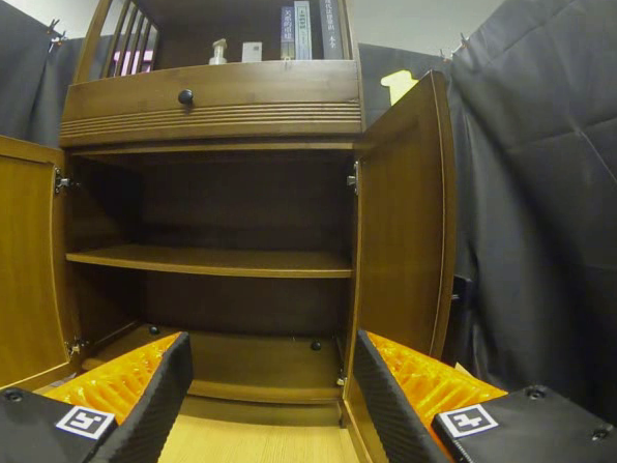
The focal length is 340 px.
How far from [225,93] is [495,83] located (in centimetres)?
96.9

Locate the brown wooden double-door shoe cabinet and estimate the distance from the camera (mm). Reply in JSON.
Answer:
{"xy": [219, 231], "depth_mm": 829}

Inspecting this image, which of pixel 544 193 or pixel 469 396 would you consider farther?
pixel 544 193

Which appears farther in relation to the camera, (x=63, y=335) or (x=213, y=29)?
(x=213, y=29)

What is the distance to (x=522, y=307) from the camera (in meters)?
0.85

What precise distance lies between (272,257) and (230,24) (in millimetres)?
712

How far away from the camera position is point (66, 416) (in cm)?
5.9

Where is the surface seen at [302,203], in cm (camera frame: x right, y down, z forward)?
(-1.3, -7.7, 81.4)

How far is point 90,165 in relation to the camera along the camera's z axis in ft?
1.85

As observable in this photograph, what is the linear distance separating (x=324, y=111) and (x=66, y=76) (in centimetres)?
109.6

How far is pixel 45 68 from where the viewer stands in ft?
2.72

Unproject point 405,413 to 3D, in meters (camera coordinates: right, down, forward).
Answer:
(0.031, 0.065, 0.086)

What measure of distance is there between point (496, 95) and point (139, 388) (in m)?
1.25

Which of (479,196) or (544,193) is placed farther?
(479,196)

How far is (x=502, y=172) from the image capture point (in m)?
0.97

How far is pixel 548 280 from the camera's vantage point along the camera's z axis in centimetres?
76.0

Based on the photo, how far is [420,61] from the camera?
1.29m

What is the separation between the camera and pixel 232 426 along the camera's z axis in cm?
54.2
